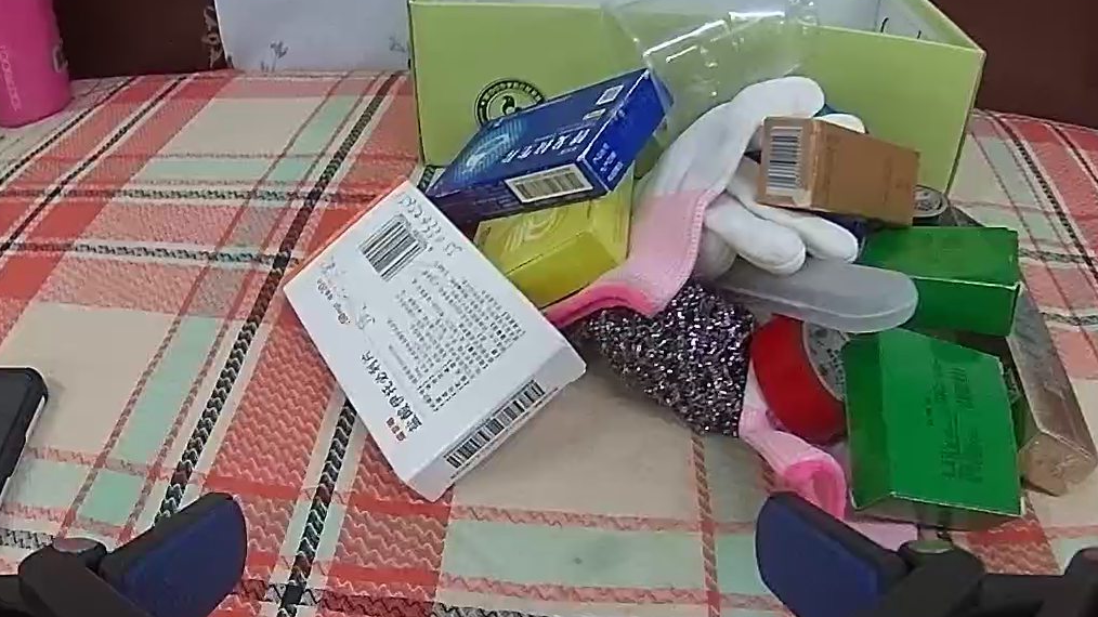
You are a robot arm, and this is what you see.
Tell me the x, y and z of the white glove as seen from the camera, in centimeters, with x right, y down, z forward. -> (7.5, -5.5, 28.1)
